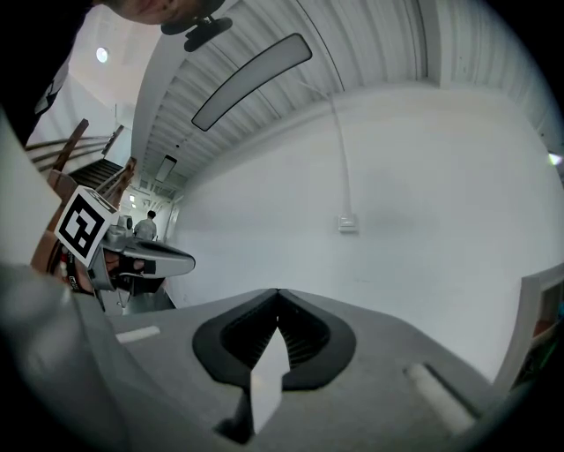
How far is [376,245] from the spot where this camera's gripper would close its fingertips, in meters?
0.611

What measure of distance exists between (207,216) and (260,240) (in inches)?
38.79

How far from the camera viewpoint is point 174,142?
1.697 meters

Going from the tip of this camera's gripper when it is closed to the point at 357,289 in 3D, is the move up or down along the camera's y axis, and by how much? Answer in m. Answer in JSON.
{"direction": "down", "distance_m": 0.241}

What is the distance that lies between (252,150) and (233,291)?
1.394 meters

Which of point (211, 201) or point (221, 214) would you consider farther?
point (211, 201)

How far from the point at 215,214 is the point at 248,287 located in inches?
36.10

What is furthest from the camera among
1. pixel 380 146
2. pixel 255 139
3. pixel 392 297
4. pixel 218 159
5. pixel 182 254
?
pixel 218 159

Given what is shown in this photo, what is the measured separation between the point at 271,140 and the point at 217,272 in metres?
1.365

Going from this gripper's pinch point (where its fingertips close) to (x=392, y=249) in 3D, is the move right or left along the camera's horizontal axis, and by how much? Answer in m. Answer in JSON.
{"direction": "right", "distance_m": 0.509}

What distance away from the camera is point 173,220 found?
9.104 feet

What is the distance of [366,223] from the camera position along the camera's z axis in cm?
56.3

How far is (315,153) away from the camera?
84.6cm

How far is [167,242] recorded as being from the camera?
2.665m

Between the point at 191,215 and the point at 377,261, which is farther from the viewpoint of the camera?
the point at 191,215

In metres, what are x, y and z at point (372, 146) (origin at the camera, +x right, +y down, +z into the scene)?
(0.561, -0.449, 0.619)

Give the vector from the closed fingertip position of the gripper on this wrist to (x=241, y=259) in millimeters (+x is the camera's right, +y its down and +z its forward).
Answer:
(-263, 230, 886)

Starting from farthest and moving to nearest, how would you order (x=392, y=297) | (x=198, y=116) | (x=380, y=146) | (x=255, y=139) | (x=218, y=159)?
(x=218, y=159) > (x=255, y=139) > (x=198, y=116) > (x=380, y=146) > (x=392, y=297)

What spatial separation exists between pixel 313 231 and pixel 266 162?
778mm

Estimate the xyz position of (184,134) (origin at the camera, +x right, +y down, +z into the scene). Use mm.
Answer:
(-1363, -1318, 1548)

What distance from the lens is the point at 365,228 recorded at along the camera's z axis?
1.840 feet

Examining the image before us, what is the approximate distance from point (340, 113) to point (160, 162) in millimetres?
3346

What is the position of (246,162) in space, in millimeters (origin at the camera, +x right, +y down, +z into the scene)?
(-321, -647, 1353)

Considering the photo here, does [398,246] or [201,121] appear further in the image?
[201,121]

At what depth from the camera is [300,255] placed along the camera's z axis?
2.364ft

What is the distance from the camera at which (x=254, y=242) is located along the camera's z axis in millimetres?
959

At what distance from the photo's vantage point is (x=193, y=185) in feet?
7.775
